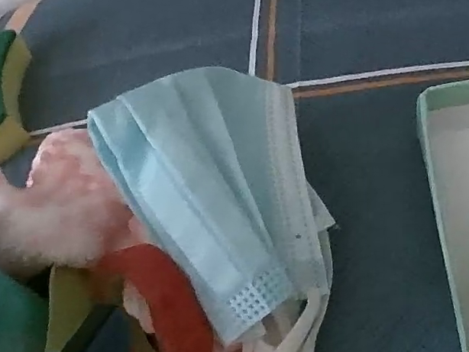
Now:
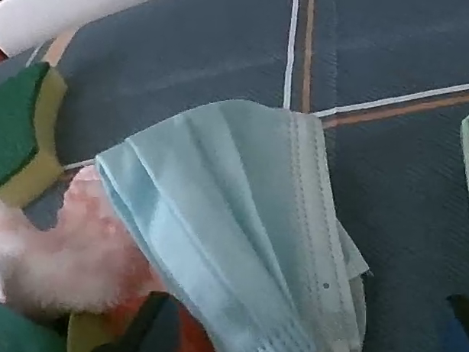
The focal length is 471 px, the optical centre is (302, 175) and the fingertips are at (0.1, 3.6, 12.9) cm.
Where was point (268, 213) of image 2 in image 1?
[249, 169]
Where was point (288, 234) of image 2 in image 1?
[265, 189]
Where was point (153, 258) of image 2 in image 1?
[140, 209]
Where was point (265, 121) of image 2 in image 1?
[245, 88]
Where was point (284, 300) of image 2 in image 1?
[266, 247]
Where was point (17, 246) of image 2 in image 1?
out of view
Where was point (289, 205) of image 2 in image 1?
[265, 164]
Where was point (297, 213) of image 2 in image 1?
[272, 171]
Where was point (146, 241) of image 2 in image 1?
[133, 193]
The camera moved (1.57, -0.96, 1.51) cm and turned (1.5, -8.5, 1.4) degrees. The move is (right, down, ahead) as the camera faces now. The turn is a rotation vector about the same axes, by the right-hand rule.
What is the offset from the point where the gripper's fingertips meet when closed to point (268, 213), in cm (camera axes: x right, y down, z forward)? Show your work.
Same point in image 1: (249, 169)
Lens distortion: small
With the camera's turn undone = (249, 169) rotated by (-1.5, 8.5, -1.4) degrees = (319, 182)
Parallax in x = 319 − 268 = 51 px
Pixels from centre = 319 − 302 = 17 px
Depth = (focal length × move right − pixels from centre × move ahead) ÷ parallax = (471 × 1.57 − 17 × 1.51) ÷ 51 = (739.47 − 25.67) ÷ 51 = 713.8 ÷ 51 = 14.0 cm
Right of the camera = (x − centre x) × depth ÷ focal length = (268 − 302) × 14.0 ÷ 471 = -1.0 cm
Down from the camera = (y − centre y) × depth ÷ focal length = (213 − 175) × 14.0 ÷ 471 = 1.1 cm
From the fingertips = (right, down, depth) − fingertips = (-1.0, 1.1, 14.0) − (0.1, 3.6, 12.9) = (-1.1, -2.5, 1.1) cm
Between the fingers? no
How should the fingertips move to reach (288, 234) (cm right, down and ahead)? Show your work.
Same point in image 1: (265, 189)
Lens distortion: small
With the camera's turn undone = (265, 189) rotated by (-1.5, 8.5, -1.4) degrees = (336, 201)
Parallax in x = 336 − 288 = 48 px
Pixels from centre = 336 − 302 = 34 px
Depth = (focal length × move right − pixels from centre × move ahead) ÷ parallax = (471 × 1.57 − 34 × 1.51) ÷ 48 = (739.47 − 51.34) ÷ 48 = 688.13 ÷ 48 = 14.3 cm
Right of the camera = (x − centre x) × depth ÷ focal length = (288 − 302) × 14.3 ÷ 471 = -0.4 cm
Down from the camera = (y − centre y) × depth ÷ focal length = (234 − 175) × 14.3 ÷ 471 = 1.8 cm
From the fingertips = (right, down, depth) − fingertips = (-0.4, 1.8, 14.3) − (0.1, 3.6, 12.9) = (-0.5, -1.8, 1.4) cm
Between the fingers? no
